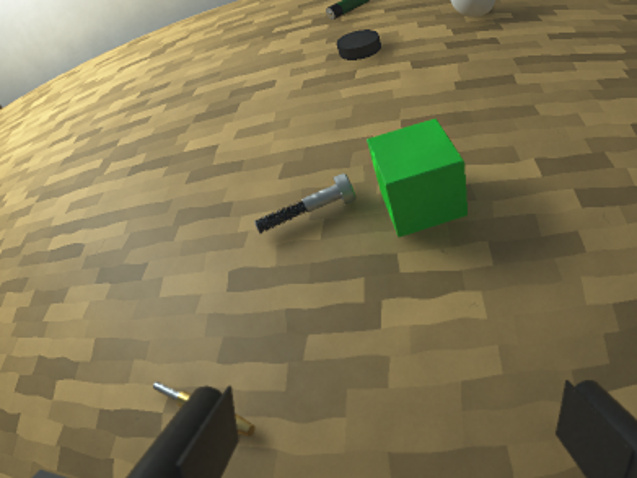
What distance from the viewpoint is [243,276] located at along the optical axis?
21.1 cm

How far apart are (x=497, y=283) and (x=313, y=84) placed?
21.7 centimetres

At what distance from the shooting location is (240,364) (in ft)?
0.590

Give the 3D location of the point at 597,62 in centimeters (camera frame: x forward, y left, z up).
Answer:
(24.3, -19.5, 12.9)

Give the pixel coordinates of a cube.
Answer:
(419,177)

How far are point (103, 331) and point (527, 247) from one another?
0.730 feet

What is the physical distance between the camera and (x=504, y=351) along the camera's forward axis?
0.148 meters

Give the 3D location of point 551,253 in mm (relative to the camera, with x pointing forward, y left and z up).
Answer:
(166, -100, -6)

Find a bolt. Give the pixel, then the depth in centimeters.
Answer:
[310, 203], 21.5 centimeters

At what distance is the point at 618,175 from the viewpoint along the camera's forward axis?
18.0cm

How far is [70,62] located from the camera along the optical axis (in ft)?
2.301

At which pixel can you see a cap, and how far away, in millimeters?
[359, 44], 317 millimeters

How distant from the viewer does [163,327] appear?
20.6 centimetres

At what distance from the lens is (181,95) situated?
1.251 feet

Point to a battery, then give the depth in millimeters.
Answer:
(347, 5), 392 millimeters

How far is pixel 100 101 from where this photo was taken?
0.462m
